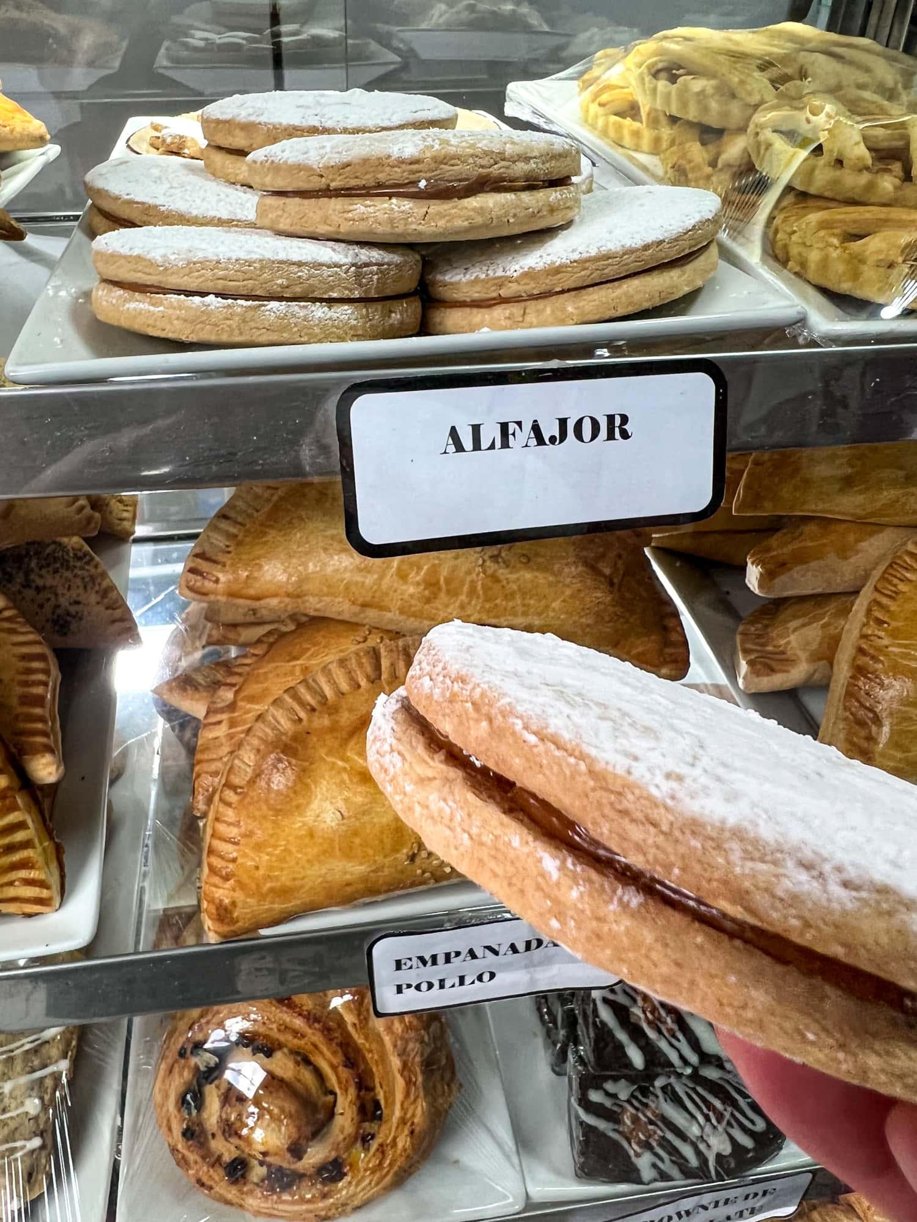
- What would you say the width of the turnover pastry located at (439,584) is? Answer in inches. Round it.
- About 7 in.
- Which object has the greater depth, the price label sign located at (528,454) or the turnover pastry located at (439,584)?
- The turnover pastry.
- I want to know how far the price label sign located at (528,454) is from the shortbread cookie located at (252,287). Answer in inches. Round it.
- About 3 in.
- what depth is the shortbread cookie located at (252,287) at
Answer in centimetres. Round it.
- About 36 cm.
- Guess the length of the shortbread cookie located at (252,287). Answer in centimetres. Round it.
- About 8 cm.
